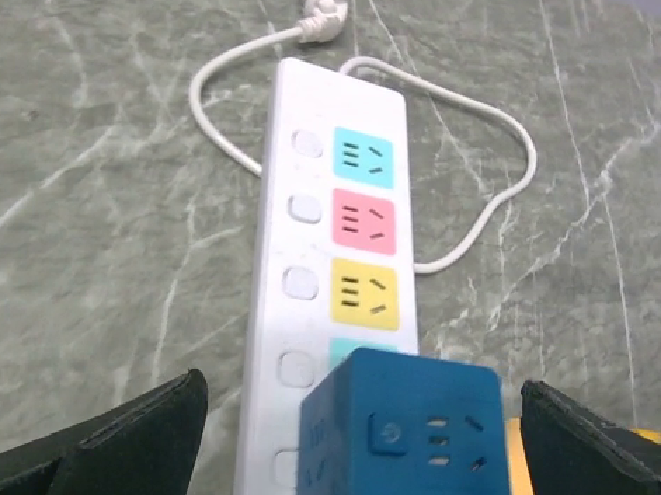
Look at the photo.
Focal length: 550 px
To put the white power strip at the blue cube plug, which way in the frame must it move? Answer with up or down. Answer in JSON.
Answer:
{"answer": "down"}
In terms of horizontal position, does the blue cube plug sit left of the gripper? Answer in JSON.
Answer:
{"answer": false}
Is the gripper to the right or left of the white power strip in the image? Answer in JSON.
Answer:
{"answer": "right"}
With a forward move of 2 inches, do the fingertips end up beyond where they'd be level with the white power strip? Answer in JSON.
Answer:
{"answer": false}
